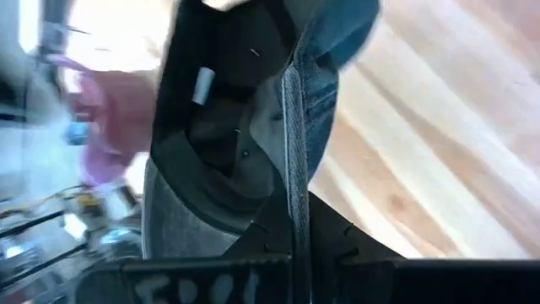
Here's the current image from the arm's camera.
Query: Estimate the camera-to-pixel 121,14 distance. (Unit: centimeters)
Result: 48.0 centimetres
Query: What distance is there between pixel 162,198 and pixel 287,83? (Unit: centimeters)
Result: 13.4 centimetres
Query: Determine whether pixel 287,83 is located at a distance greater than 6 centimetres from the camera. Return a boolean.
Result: true
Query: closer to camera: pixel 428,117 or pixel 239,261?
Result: pixel 239,261
